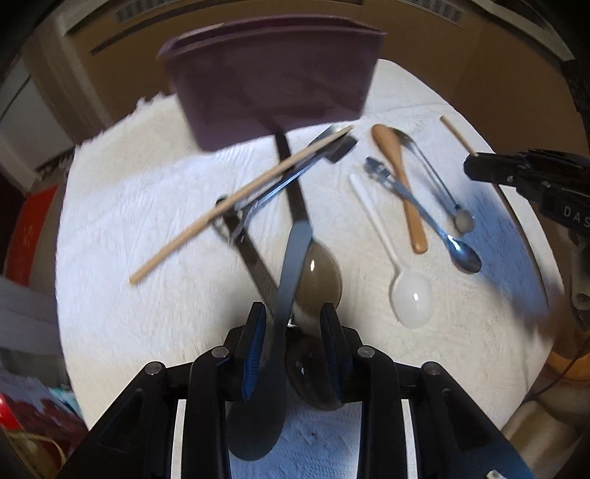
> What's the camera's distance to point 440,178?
18.8 cm.
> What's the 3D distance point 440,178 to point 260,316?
21.2 cm.
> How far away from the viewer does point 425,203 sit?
17.5 cm.
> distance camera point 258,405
11.2 cm.
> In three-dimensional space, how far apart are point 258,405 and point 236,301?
6.9 cm.
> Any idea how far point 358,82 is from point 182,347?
26.2 cm.
